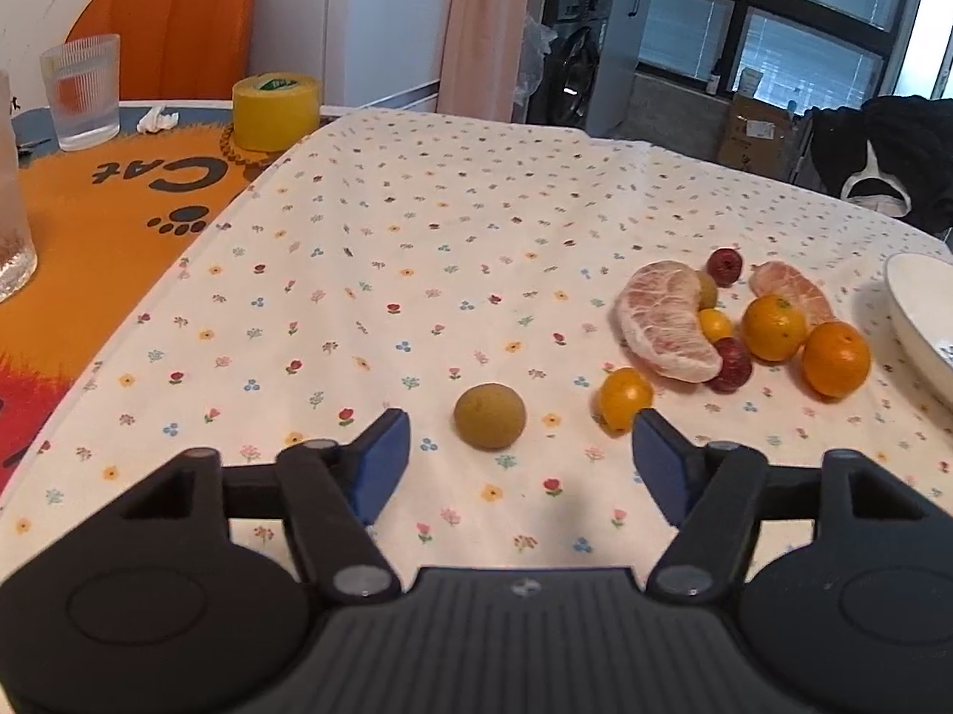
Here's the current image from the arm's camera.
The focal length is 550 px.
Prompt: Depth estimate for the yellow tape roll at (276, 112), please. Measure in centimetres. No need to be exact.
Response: 36cm

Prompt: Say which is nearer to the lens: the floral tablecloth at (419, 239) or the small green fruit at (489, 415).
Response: The small green fruit

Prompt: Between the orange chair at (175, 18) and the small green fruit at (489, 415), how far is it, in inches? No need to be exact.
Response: 40in

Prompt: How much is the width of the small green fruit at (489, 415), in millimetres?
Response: 25mm

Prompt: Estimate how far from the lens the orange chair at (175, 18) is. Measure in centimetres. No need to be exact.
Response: 77cm

